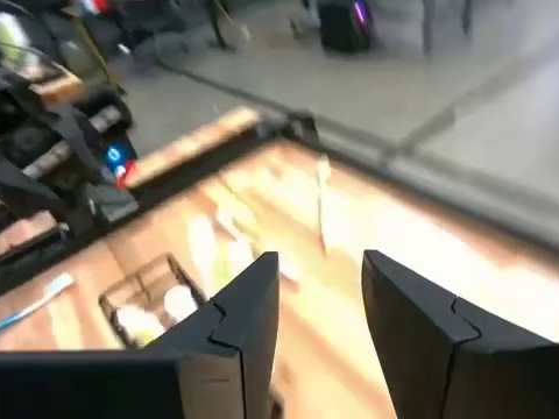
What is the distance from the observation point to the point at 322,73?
310.5 cm

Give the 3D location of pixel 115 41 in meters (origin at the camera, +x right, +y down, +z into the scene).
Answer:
(-1.752, -1.807, 4.075)

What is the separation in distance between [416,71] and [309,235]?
270.5 centimetres

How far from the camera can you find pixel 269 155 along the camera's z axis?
2.201 feet

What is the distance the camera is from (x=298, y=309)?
410mm

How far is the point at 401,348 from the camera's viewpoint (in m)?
0.078

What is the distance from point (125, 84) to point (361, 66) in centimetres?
238.9

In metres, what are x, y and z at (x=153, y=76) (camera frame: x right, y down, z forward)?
(-1.294, -1.371, 3.906)

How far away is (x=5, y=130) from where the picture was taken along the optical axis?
363 millimetres

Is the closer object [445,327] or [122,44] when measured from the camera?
[445,327]

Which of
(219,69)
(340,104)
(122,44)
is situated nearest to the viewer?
(340,104)

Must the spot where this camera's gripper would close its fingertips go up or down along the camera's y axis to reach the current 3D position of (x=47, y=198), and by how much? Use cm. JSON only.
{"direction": "up", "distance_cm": 2.8}

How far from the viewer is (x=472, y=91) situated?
2396 mm

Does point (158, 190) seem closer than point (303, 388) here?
No

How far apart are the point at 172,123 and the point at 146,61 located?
76.48 inches

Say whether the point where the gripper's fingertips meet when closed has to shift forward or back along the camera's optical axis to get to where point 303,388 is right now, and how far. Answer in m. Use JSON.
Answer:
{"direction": "forward", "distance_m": 0.233}

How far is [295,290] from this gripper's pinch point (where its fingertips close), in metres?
0.329

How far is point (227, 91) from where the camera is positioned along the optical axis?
3.205 meters

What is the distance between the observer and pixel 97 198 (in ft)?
1.934

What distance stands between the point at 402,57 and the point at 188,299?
10.265 ft

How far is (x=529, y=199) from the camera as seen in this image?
158.6cm

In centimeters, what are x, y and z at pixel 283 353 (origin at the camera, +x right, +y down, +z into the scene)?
(0.4, 14.1, 37.2)

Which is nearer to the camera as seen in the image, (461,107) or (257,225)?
(257,225)

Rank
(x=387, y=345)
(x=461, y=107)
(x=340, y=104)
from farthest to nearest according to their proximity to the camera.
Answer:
(x=340, y=104) → (x=461, y=107) → (x=387, y=345)

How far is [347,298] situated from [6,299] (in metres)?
0.457

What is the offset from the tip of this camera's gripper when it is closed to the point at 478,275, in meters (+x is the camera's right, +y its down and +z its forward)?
(0.195, 0.052, 0.282)
